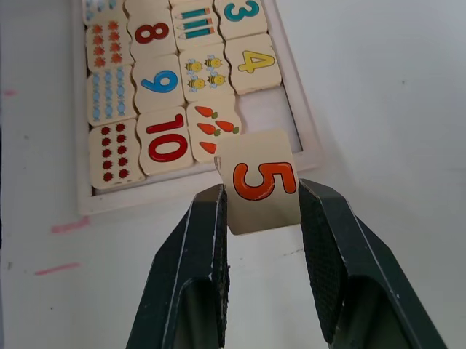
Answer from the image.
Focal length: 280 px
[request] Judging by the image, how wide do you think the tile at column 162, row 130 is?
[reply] ~0.026 m.
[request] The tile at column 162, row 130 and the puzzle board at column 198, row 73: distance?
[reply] ~0.040 m.
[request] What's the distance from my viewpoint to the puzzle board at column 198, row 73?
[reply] ~0.163 m.
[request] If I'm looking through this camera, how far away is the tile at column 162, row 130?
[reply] ~0.155 m.
